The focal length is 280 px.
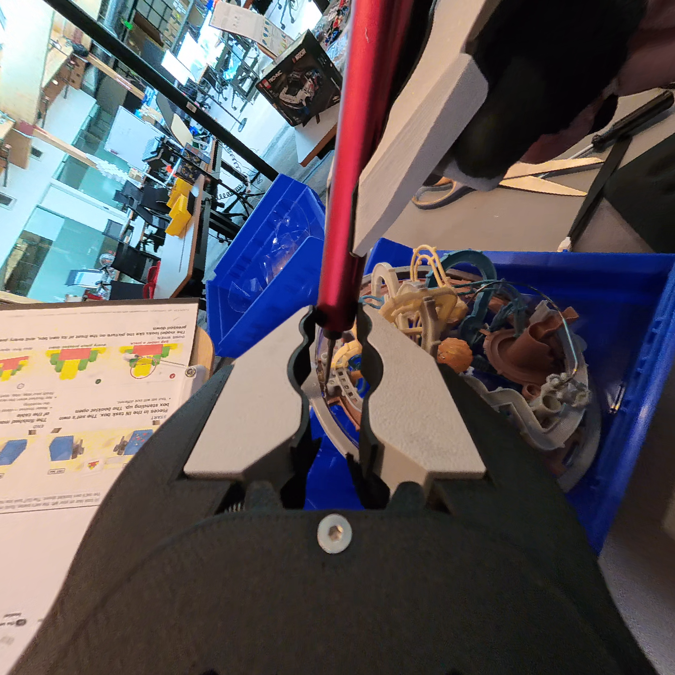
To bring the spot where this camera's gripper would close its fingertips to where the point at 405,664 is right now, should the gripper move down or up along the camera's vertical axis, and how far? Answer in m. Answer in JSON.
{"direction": "down", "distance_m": 0.058}

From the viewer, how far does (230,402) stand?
0.263 feet

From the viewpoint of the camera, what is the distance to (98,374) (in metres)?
0.34

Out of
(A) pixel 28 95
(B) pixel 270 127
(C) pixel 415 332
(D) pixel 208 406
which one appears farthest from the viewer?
(A) pixel 28 95

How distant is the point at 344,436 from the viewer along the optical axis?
0.594ft

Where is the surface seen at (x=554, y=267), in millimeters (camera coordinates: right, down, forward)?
(169, -55, 221)

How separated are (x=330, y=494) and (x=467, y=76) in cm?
33.4

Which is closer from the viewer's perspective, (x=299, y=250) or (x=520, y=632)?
(x=520, y=632)

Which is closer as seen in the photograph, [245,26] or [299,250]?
[299,250]

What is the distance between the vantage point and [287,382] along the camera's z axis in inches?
3.40

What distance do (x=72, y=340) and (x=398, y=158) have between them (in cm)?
44.2

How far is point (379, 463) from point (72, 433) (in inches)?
15.16

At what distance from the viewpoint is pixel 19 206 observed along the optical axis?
487.1 cm

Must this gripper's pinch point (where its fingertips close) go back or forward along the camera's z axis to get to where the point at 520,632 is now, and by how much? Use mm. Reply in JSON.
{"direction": "back", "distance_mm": 112}

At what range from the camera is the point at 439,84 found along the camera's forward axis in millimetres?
83

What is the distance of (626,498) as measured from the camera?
7.64 inches

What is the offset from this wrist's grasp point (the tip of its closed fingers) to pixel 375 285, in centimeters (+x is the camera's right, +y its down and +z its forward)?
(2.9, -2.4, 6.4)

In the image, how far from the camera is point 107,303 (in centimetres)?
37.7

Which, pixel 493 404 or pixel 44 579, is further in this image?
pixel 44 579

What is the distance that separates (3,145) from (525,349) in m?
8.26

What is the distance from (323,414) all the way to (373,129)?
15.2 cm

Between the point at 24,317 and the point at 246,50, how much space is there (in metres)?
6.60

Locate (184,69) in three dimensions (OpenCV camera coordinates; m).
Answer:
(-2.177, -3.806, 4.026)

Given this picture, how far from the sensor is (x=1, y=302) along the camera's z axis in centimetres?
414.8

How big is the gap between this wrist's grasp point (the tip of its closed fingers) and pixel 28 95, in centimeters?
791.4

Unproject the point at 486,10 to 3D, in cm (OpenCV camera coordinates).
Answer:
(3.9, -8.6, 7.4)

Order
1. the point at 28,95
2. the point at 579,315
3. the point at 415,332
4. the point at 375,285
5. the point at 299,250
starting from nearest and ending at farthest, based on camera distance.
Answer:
the point at 415,332 < the point at 375,285 < the point at 579,315 < the point at 299,250 < the point at 28,95
